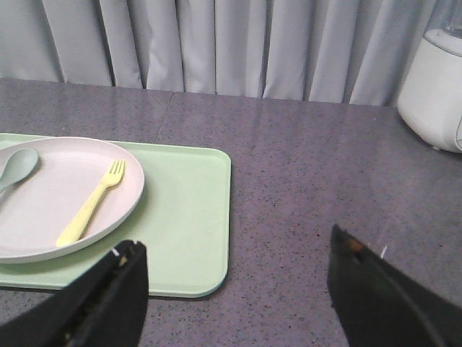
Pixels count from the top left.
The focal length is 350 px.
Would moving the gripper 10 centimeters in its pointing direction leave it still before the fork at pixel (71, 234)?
Yes
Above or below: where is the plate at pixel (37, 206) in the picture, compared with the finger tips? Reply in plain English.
In the picture, the plate at pixel (37, 206) is above the finger tips.
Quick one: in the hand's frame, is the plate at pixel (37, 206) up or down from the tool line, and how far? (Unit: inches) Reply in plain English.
For the arm to point straight at the plate at pixel (37, 206), its up/down shift in the gripper's own frame is 5.0 inches down.
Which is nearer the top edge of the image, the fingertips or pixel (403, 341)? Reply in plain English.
The fingertips are closer to the top edge than pixel (403, 341).
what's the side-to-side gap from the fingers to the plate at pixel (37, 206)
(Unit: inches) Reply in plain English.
Measured sideways from the fingers, the position of the plate at pixel (37, 206) is 9.3 inches to the left.
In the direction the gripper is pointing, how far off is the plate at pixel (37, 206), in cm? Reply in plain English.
The fingertips would come level with the plate at pixel (37, 206) after a forward move of 28.8 centimeters.
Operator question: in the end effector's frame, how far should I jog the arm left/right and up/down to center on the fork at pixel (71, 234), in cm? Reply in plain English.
The alignment correction needed for the fork at pixel (71, 234) in the gripper's own frame is 17.6 centimeters to the left and 13.6 centimeters down.
